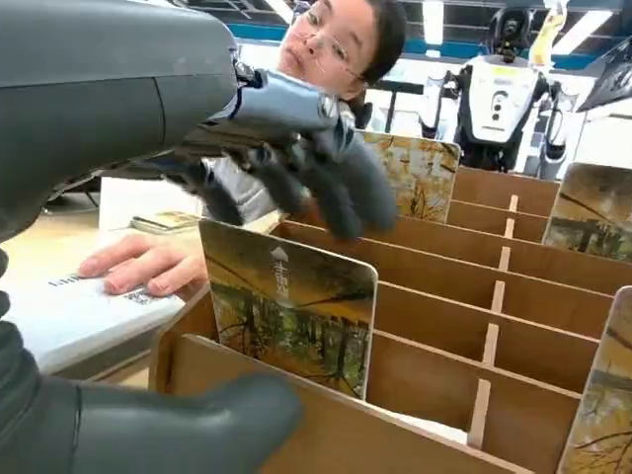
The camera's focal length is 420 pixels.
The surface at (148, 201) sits 54.9 centimetres from the camera.
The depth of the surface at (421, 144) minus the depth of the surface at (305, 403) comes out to 6.2 centimetres.
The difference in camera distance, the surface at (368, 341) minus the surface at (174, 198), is -47.9 centimetres.
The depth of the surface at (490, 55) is 175.0 centimetres.
